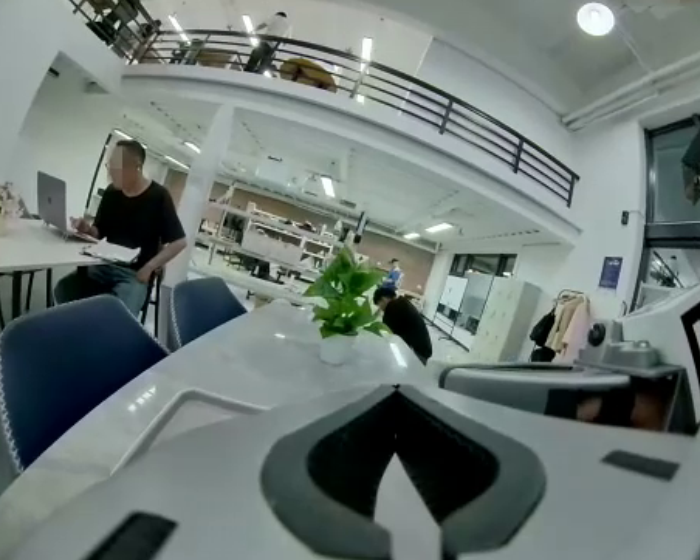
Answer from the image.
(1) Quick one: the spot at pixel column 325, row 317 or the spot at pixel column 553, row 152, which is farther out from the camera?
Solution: the spot at pixel column 553, row 152
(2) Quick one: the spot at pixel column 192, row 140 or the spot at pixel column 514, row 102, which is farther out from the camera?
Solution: the spot at pixel column 192, row 140
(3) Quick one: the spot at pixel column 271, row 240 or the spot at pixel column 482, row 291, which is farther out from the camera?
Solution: the spot at pixel column 482, row 291
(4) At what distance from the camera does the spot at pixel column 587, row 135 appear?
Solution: roughly 8.1 ft
